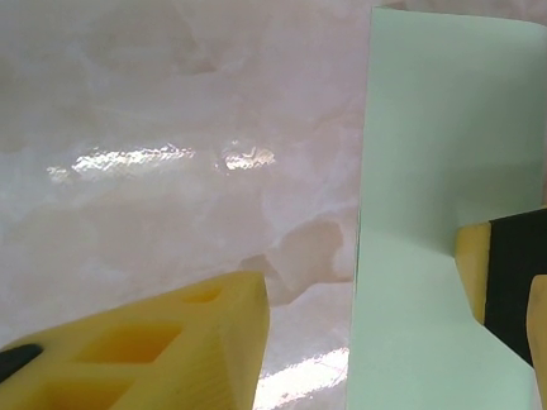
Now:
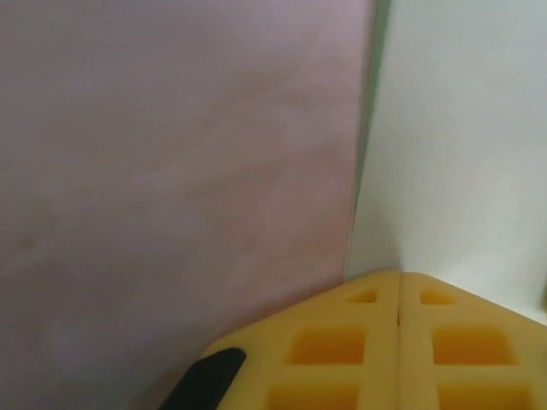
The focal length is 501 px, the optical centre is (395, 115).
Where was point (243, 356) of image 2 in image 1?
on the gripper
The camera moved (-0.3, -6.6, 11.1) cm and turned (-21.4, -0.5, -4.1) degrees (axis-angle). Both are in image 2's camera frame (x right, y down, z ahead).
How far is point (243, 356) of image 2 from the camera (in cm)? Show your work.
Same point in image 1: it moves with the camera, so can't triangulate
Depth ≈ 6.3 cm
